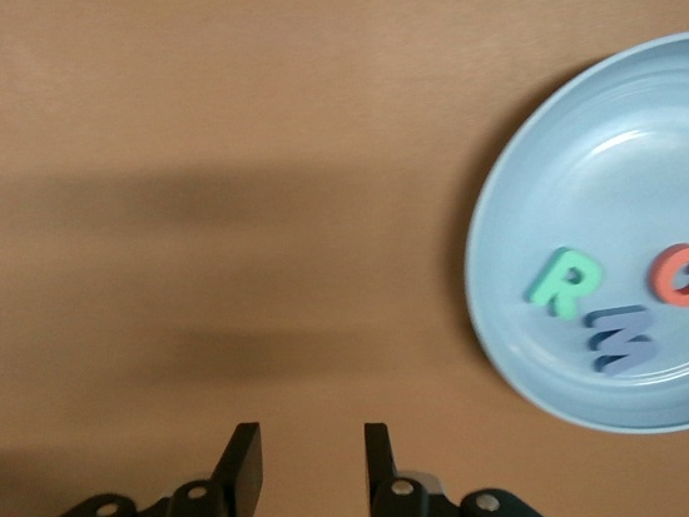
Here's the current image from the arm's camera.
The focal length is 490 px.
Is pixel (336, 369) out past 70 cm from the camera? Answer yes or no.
No
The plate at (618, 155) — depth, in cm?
23.8 cm
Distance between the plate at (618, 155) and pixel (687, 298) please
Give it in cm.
8.3 cm
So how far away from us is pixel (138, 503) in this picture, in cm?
30.6 cm
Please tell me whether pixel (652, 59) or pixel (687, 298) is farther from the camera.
Pixel (687, 298)
